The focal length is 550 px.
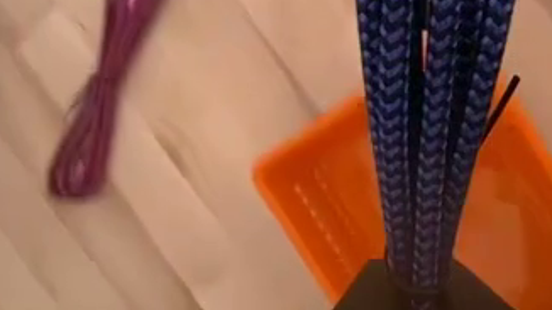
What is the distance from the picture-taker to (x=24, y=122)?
14.89 inches

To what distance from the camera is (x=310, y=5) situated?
0.304 m

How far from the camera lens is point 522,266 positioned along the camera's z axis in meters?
0.273

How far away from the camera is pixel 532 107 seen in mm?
270

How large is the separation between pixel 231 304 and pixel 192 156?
0.095m

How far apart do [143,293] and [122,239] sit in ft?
0.124

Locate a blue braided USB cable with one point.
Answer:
[441, 68]

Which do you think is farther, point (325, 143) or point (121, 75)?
point (121, 75)

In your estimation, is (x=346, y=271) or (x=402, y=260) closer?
(x=402, y=260)

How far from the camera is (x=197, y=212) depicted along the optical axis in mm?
345

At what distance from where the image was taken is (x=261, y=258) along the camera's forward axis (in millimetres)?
335

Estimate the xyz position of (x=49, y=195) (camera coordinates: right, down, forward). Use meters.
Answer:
(-0.145, 0.027, 0.380)

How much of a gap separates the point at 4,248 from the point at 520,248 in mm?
337

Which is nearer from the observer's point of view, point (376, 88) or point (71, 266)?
point (376, 88)

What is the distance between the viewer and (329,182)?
0.979 ft

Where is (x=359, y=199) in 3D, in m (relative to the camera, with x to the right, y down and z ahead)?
(0.046, 0.024, 0.296)

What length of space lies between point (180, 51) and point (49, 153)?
11.4cm

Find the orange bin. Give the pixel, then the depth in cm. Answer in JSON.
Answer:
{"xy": [527, 243], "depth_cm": 27.1}

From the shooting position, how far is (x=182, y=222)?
1.147 feet
